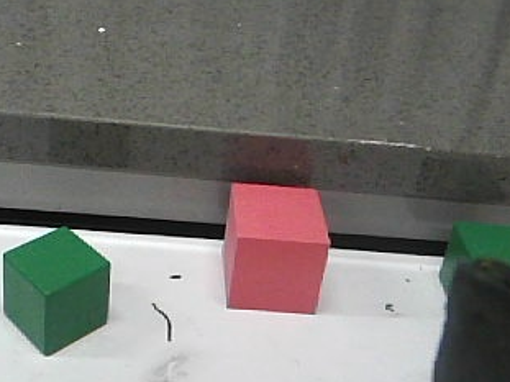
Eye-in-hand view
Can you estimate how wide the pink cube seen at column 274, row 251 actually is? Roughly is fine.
6 cm
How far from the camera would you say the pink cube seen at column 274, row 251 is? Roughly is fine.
50 cm
